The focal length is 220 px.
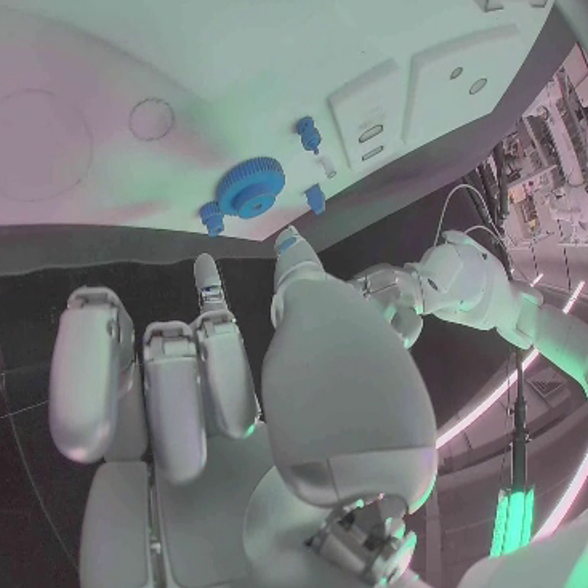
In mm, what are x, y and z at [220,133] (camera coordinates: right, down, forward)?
(-41, -76, 110)

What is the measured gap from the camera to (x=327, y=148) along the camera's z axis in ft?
0.564

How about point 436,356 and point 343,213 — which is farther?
point 436,356

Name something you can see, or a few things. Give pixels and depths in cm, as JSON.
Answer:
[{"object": "gear", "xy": [253, 181], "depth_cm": 15.0}]

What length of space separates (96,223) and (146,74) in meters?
0.105

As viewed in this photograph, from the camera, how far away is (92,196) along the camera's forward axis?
0.291ft

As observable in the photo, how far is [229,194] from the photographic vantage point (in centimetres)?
15.1

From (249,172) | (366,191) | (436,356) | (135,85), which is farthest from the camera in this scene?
(436,356)

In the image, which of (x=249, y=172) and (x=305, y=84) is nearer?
(x=305, y=84)

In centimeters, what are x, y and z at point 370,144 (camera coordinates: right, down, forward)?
(7.4, -11.0, 17.9)

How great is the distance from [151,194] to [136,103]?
67 mm

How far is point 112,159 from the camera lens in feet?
0.262

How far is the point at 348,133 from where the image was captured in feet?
0.498

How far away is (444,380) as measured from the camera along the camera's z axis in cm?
99.2

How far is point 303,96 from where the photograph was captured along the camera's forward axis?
0.109 m

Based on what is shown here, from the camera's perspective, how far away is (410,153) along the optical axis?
239 millimetres

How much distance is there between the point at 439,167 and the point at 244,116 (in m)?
0.396

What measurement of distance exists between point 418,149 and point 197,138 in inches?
10.49
